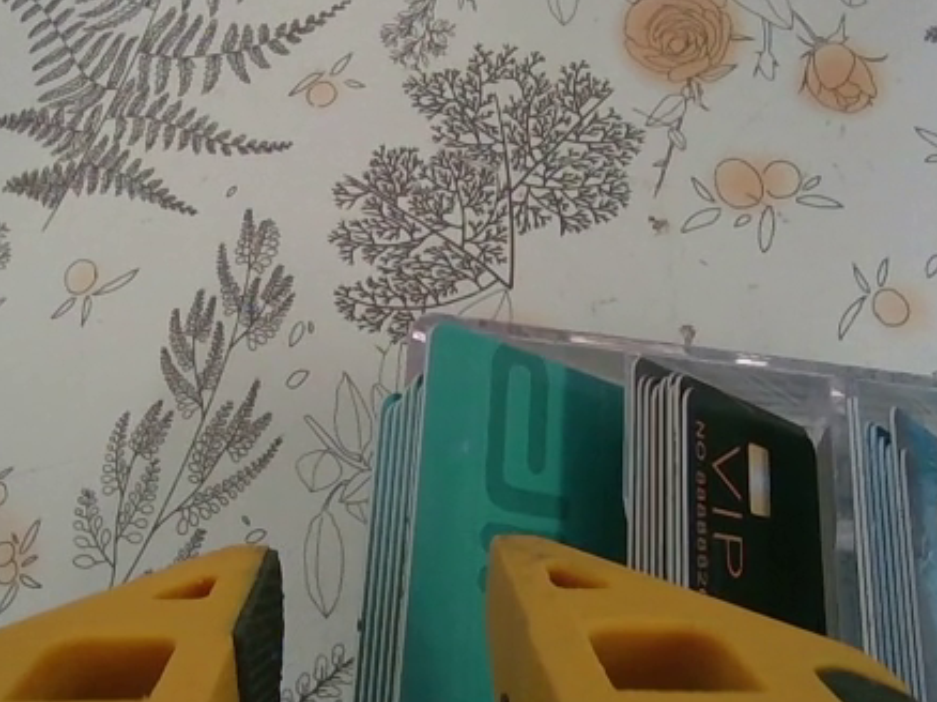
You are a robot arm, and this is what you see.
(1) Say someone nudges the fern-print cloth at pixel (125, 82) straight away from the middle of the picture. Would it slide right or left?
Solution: left
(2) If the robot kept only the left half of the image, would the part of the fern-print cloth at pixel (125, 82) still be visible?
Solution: yes
